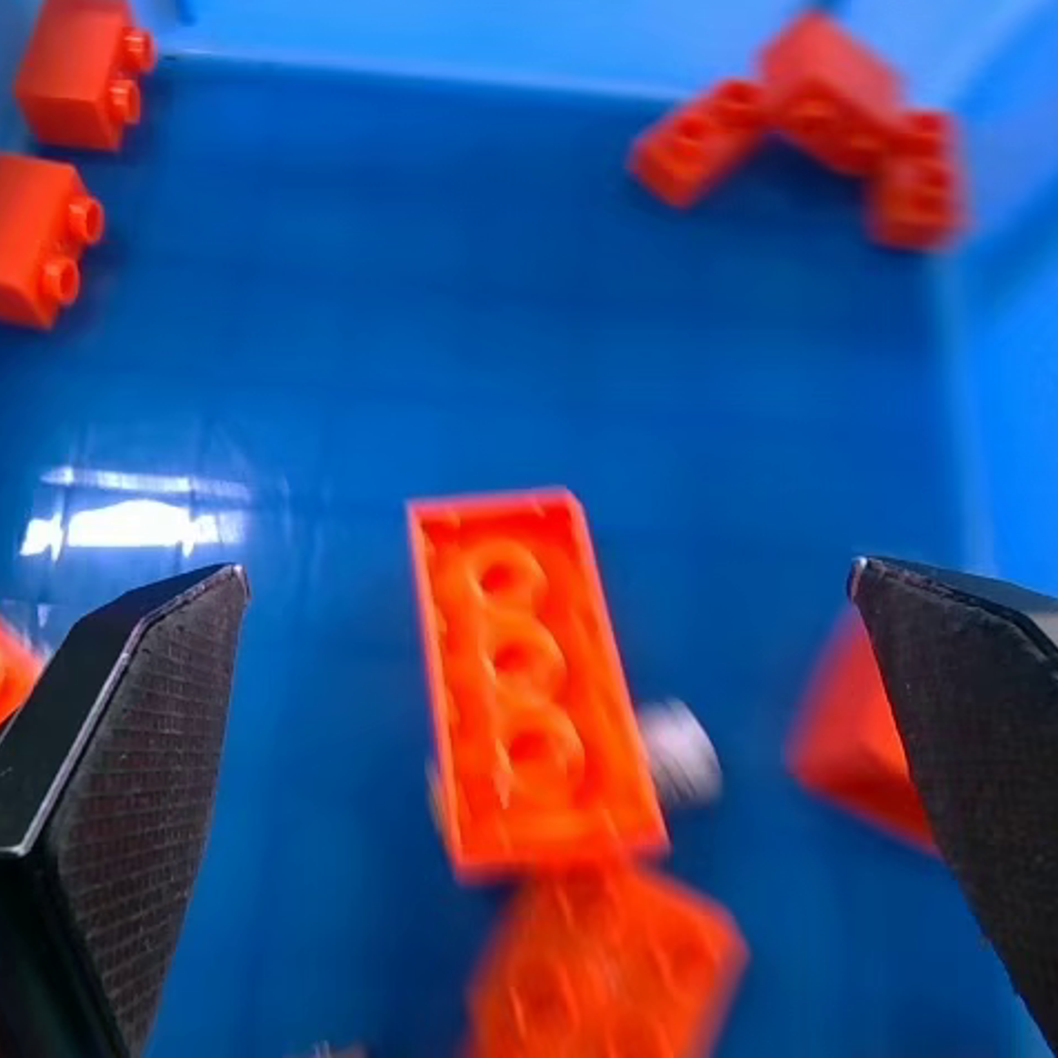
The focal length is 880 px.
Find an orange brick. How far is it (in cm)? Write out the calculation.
Location: (545, 785)
Endpoints: (517, 494), (556, 863)
Size in pixels = √((556 − 517)² + (863 − 494)²) = 371 px
Real size ≈ 6.1 cm
Depth = focal length × real size / size in pixels = 880 × 6.1 / 371 = 14.5 cm
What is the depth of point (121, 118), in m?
0.21
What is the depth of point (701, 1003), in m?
0.13
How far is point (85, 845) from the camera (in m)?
0.06
